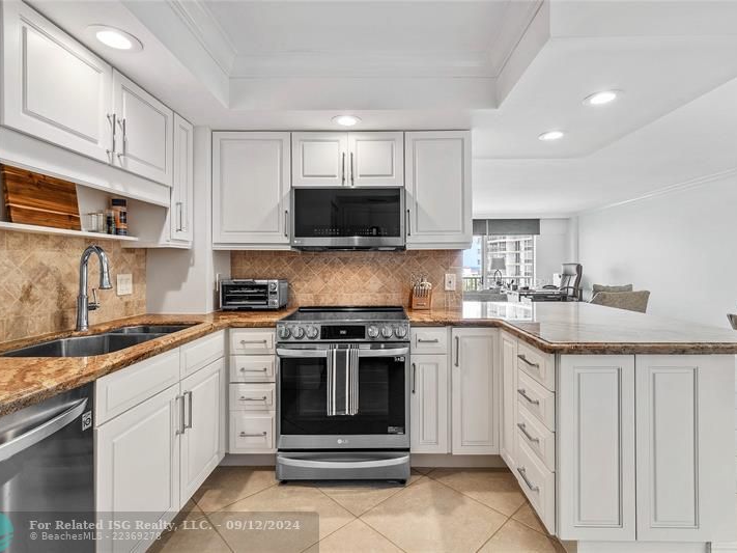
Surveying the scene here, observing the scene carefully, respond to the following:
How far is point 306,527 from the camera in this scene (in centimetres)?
183

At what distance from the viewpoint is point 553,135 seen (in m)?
2.72

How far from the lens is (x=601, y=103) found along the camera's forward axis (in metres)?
2.13

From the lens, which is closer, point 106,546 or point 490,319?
point 106,546

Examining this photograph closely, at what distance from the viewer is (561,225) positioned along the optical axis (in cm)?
947

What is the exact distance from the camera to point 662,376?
1.44 m

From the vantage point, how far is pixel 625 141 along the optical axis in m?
3.33

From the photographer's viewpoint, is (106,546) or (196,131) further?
(196,131)

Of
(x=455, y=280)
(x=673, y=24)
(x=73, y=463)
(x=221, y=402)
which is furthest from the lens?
(x=455, y=280)

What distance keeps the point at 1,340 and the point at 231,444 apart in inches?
48.9

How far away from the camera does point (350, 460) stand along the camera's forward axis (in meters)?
2.18

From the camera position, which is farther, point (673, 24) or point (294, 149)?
point (294, 149)

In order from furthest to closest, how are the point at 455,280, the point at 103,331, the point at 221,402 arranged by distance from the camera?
the point at 455,280, the point at 221,402, the point at 103,331

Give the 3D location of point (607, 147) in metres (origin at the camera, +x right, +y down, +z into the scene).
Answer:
(2.33, -1.25, 3.51)

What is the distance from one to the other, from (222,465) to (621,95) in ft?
10.7

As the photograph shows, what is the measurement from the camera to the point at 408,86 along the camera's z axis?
2256 millimetres

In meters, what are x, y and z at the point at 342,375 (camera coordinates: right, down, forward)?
(-0.15, 0.57, 2.18)

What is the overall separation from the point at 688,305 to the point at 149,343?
7.04 metres

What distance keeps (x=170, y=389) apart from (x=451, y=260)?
81.7 inches

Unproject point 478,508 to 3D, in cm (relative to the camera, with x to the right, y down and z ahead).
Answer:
(58, 122, 193)

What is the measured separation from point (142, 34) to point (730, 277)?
6.71 meters

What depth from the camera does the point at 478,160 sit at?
3673mm

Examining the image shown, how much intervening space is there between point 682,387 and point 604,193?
582cm
